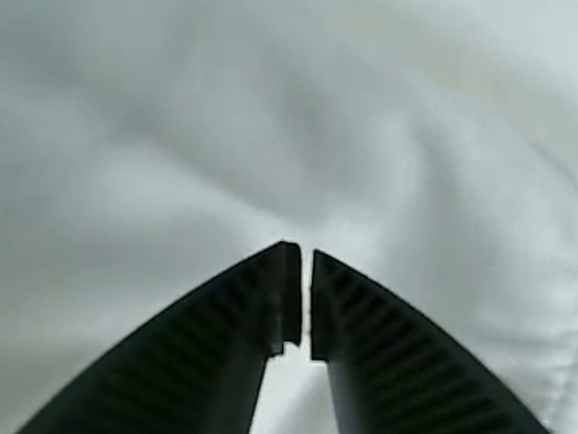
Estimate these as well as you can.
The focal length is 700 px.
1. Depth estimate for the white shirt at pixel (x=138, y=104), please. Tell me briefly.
0.138 metres.
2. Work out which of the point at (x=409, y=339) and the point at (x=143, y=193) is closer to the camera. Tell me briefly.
The point at (x=409, y=339) is closer.
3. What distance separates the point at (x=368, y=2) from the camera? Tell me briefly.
The depth is 0.129 metres.
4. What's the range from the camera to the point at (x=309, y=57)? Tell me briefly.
Maybe 0.133 metres.
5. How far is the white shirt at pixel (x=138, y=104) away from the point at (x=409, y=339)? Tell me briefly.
They're about 0.070 metres apart.
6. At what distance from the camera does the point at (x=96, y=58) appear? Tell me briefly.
It's 0.135 metres away.
